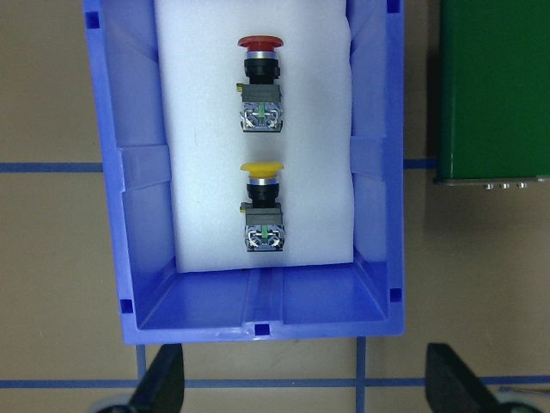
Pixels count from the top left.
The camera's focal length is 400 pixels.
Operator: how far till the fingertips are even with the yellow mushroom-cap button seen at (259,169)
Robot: Approx. 19.4 cm.
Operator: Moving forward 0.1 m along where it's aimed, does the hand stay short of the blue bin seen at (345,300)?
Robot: Yes.
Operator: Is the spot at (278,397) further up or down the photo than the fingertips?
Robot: Down.
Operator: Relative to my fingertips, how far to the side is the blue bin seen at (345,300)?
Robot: Right 4.0 cm.
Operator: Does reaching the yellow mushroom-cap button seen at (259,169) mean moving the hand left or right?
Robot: Left.
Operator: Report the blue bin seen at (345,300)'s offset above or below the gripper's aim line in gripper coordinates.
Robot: Down 3.3 cm.
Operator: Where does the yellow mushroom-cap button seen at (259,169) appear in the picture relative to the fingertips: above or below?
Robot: Above.
